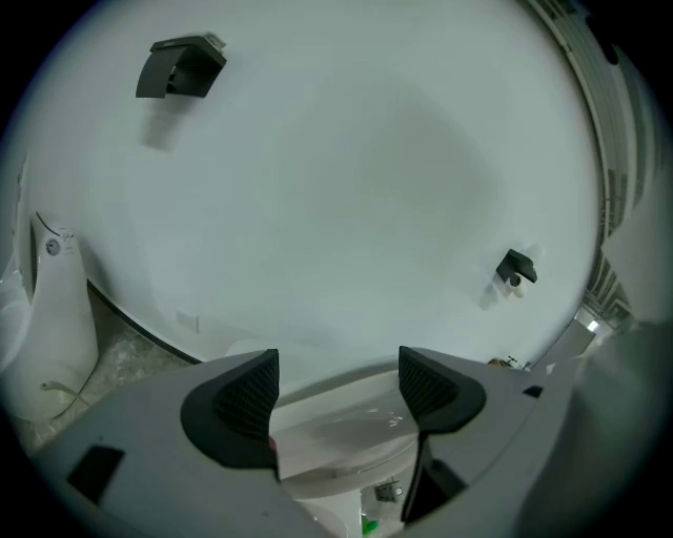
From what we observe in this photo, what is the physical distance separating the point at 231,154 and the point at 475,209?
58.3cm

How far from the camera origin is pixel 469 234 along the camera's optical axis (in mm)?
355

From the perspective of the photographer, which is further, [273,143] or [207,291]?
[207,291]

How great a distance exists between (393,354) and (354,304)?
1.035ft

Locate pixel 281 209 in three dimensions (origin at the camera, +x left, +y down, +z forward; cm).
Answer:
(11.7, -12.6, 30.5)

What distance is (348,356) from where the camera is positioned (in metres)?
0.534

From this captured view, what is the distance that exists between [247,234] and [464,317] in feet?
2.484

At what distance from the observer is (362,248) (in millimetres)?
356

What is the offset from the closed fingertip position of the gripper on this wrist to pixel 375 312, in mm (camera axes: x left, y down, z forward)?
(-102, 70, 339)

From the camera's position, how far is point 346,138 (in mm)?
250

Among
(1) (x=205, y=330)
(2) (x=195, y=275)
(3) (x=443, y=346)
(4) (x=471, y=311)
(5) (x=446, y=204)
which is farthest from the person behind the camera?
(3) (x=443, y=346)

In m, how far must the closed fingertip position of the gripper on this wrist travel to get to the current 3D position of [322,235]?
0.264

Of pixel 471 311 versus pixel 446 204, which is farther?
pixel 471 311

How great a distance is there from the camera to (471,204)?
317 millimetres

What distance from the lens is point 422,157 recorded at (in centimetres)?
26.9

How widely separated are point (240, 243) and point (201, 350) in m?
0.533

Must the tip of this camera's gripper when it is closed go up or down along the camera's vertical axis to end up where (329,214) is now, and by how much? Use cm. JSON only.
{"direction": "up", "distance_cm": 16.9}

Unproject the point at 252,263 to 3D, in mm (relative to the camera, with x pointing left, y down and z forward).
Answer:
(203, -17, 352)

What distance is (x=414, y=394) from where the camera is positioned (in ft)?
0.214

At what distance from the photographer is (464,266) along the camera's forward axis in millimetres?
400

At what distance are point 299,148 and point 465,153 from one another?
37.1 centimetres

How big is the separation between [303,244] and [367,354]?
17.99 inches

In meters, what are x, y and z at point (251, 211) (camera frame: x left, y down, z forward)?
(0.182, -0.124, 0.300)

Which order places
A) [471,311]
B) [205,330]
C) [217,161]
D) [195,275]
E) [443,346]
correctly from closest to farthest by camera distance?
[217,161], [195,275], [205,330], [471,311], [443,346]

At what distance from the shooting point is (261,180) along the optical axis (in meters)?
0.275

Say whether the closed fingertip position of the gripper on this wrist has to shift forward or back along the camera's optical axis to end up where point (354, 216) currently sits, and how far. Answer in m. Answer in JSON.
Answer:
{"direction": "forward", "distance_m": 0.213}

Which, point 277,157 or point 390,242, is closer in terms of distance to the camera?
point 277,157
